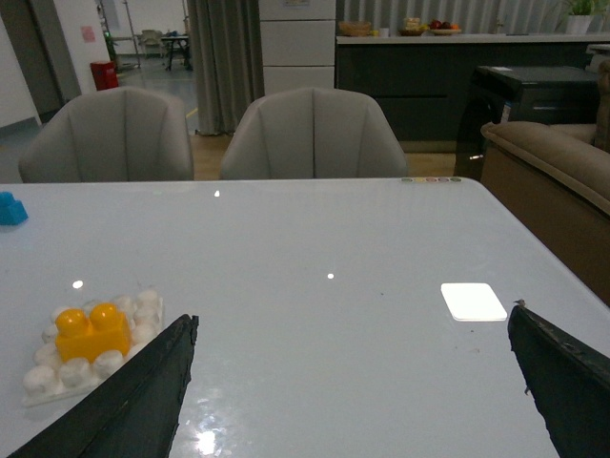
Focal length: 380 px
How far sideways must you move the gripper to be aligned with the yellow block @ (83, 338) (cm)? Answer in a sentence.
The TCP must translate sideways to align with the yellow block @ (83, 338), by 22.9 cm to the left.
Tell me the distance between the camera and the yellow block @ (83, 338). [cm] Answer in a sentence.
The yellow block @ (83, 338) appears at a camera distance of 37.3 cm.
